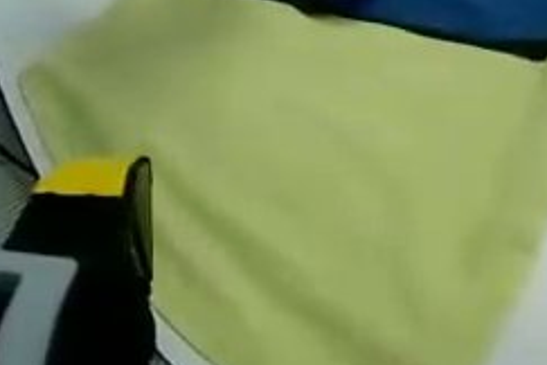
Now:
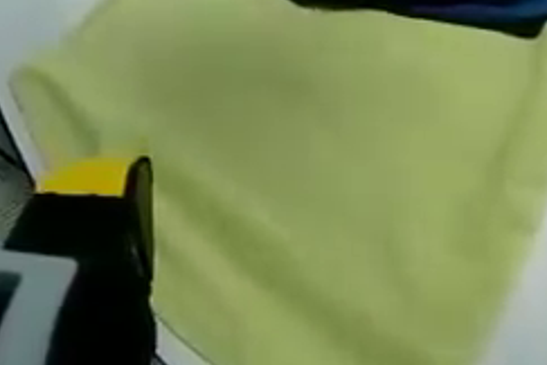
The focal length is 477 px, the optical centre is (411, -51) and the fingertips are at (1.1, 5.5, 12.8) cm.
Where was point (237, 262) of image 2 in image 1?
[243, 267]
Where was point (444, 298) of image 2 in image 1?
[447, 310]
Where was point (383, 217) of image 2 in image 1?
[388, 230]
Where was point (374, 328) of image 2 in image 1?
[377, 335]
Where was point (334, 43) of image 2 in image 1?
[342, 58]
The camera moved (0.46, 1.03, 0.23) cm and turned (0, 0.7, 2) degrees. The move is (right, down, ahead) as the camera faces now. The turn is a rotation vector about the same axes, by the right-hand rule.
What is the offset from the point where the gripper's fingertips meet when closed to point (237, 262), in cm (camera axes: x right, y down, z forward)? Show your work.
Same point in image 1: (243, 267)
Lens distortion: too large to triangulate
Depth ≈ 16.8 cm
Right of the camera ≈ -7.7 cm
Down from the camera ≈ 13.9 cm
Offset = (right, down, depth) - fingertips = (-7.7, 13.9, 16.8) - (1.1, 5.5, 12.8) = (-8.8, 8.4, 4.0) cm
Between the fingers? no
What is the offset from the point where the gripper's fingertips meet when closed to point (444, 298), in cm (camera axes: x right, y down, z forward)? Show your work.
Same point in image 1: (447, 310)
Lens distortion: too large to triangulate
Depth ≈ 15.0 cm
Right of the camera ≈ 1.3 cm
Down from the camera ≈ 13.6 cm
Offset = (right, down, depth) - fingertips = (1.3, 13.6, 15.0) - (1.1, 5.5, 12.8) = (0.2, 8.1, 2.2) cm
Between the fingers? no
